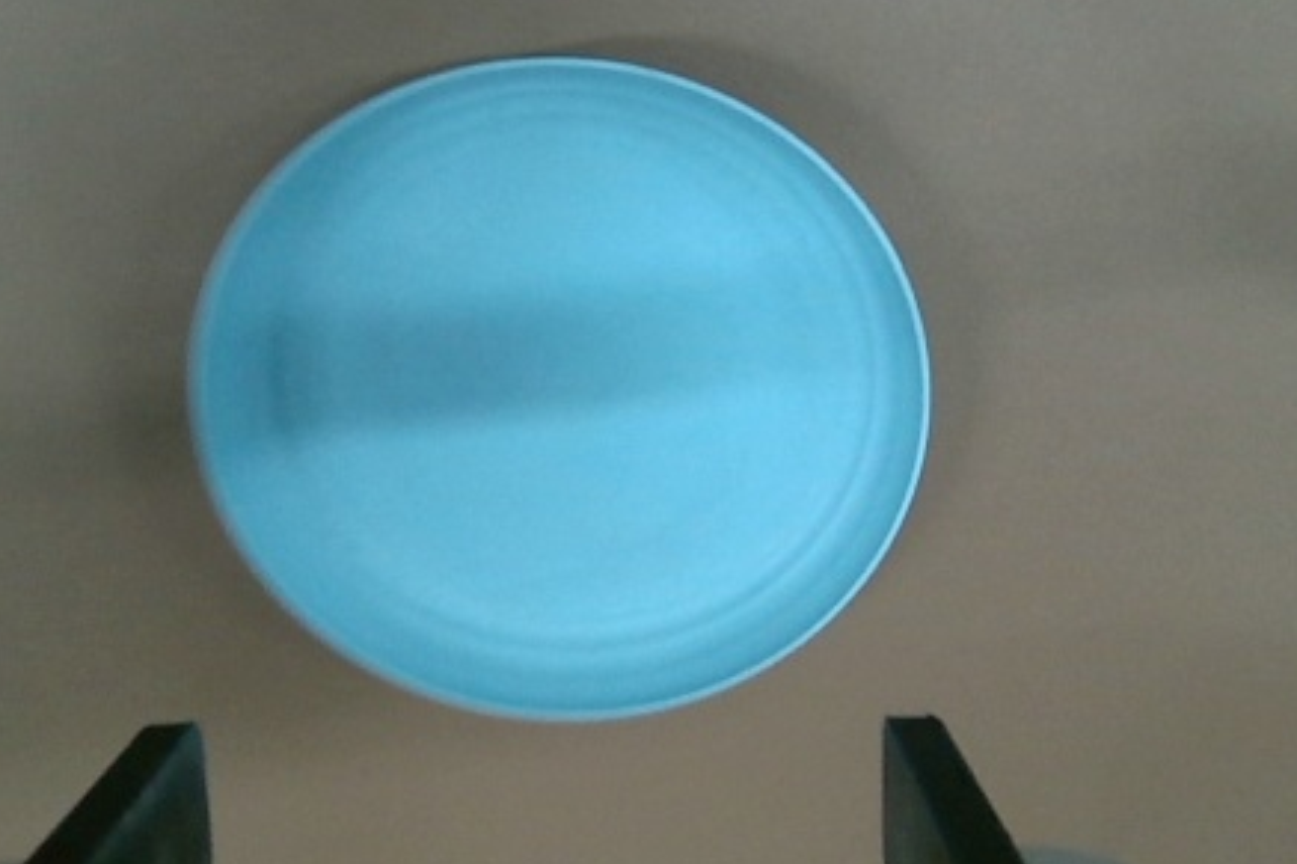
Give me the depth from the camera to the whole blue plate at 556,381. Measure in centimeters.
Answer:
roughly 33.1 cm
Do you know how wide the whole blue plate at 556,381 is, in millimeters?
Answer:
roughly 209 mm
